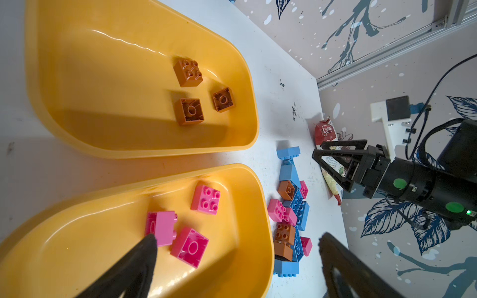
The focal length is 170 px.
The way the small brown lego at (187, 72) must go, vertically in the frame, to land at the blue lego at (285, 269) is down.
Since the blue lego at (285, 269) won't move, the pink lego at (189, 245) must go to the right in the image to meet it.
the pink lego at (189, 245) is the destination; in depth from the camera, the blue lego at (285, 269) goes closer
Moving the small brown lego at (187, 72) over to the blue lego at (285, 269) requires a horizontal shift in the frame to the right.
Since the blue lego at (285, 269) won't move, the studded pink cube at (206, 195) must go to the right in the image to meet it.
